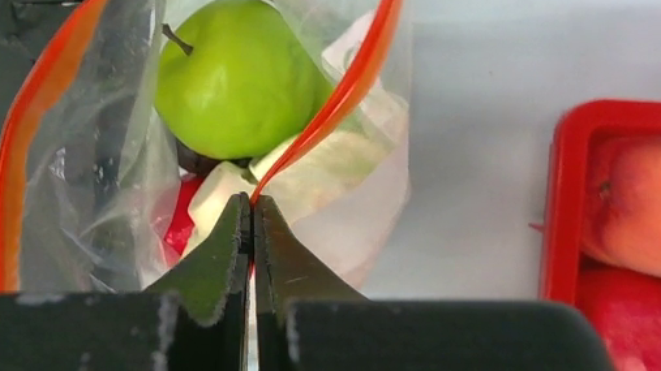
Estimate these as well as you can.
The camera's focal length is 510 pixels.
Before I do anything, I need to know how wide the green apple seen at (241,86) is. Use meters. about 0.074 meters
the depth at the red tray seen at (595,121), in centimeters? about 25.6 centimeters
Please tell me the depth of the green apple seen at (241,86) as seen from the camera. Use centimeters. about 22.7 centimeters
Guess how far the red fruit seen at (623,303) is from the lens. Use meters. about 0.260 meters
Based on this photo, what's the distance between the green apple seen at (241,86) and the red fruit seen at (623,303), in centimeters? about 22.7 centimeters
